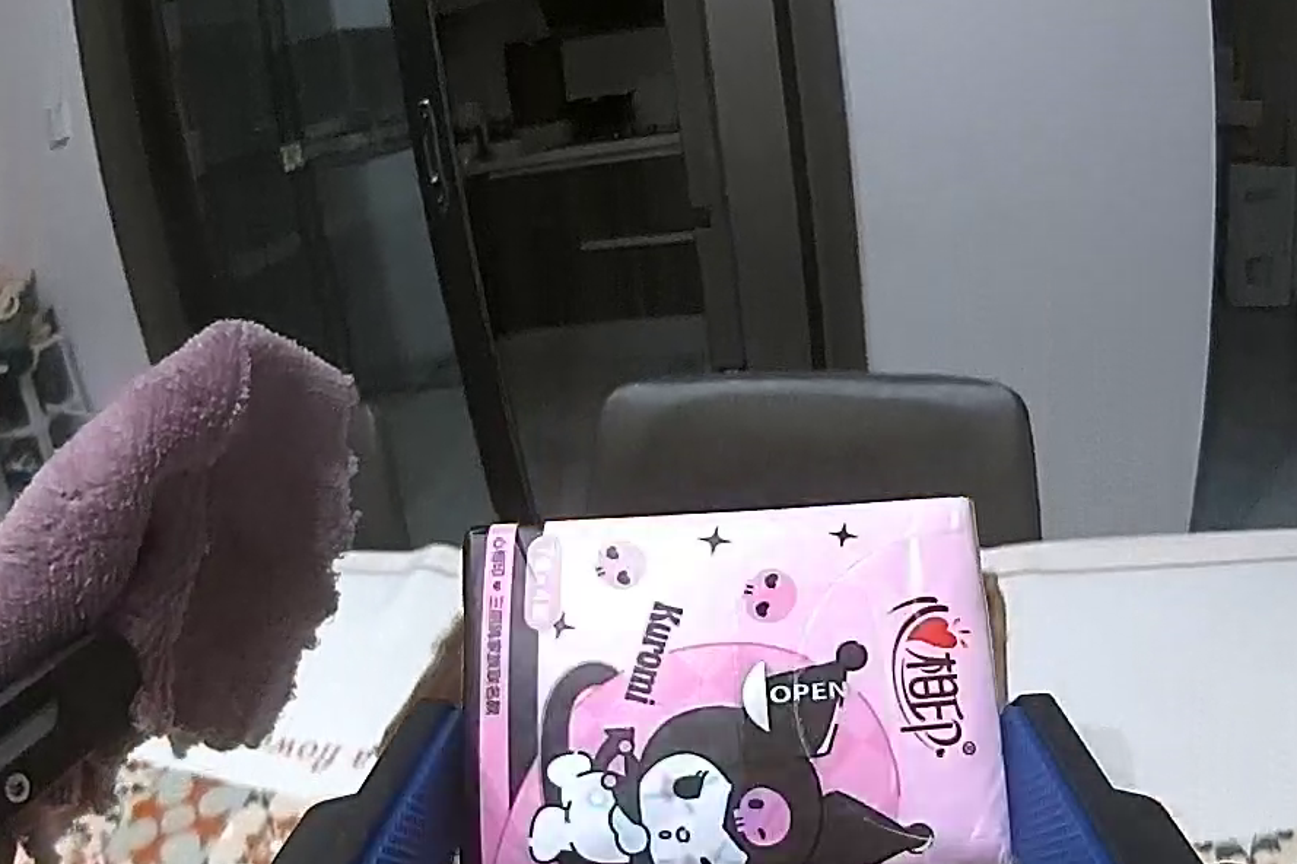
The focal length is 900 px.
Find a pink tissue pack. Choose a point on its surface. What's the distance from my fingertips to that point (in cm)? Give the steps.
Where the fingertips would meet: at (738, 716), depth ≈ 12.9 cm
Pink tissue pack: at (730, 698), depth ≈ 11.3 cm
Ahead = object depth - fingertip depth = 11.3 - 12.9 = -1.6 cm
Right of the fingertips ≈ -0.1 cm
Down from the fingertips ≈ -0.7 cm
Total distance = √(ahead² + right² + down²) = √((-1.6)² + (-0.1)² + (-0.7)²) = 1.7 cm
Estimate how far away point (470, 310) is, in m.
1.65
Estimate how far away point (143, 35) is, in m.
1.47
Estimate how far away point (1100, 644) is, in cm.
54.1
